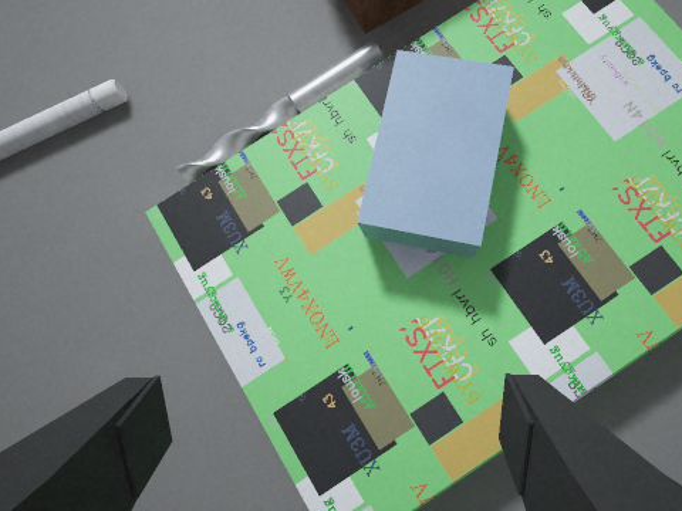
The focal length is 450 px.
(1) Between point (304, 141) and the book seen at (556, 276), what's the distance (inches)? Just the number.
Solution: 4.2
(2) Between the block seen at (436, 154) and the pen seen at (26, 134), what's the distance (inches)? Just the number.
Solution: 7.3
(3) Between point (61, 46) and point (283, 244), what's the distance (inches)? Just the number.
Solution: 6.4
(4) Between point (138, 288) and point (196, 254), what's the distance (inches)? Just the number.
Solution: 1.7
